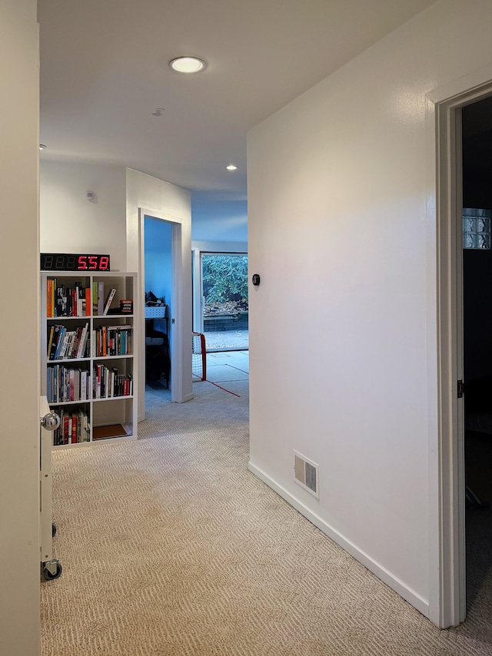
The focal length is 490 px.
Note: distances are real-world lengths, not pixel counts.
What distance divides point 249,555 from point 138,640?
745 mm

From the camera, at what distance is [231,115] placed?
3254mm

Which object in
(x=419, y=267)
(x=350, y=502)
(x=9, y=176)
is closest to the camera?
(x=9, y=176)

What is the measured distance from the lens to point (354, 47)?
232 cm

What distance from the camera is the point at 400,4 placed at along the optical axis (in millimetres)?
1951

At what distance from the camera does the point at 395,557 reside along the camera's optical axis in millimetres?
2209

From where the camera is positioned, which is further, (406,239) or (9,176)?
(406,239)

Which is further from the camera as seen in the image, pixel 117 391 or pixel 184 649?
pixel 117 391

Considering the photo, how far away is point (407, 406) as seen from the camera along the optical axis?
2139mm

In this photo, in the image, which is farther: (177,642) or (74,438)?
(74,438)

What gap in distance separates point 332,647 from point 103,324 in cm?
351

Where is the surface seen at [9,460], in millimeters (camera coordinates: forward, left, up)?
(1243, 595, -334)

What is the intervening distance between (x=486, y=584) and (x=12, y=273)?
2348 millimetres

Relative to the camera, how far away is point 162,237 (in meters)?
8.04

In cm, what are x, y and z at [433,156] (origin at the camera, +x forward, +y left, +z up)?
(193, -73, 67)

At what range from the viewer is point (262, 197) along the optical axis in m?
3.40

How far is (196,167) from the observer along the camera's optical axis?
4.70 metres

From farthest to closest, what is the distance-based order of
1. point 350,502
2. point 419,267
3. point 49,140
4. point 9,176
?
point 49,140 > point 350,502 > point 419,267 > point 9,176

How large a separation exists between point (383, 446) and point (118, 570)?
139 centimetres

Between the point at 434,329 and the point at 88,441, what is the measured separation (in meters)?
3.30

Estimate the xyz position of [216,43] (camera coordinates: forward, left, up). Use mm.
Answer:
(2291, 137, 1321)

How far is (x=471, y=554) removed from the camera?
2500 mm

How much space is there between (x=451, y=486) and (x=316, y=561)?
33.5 inches
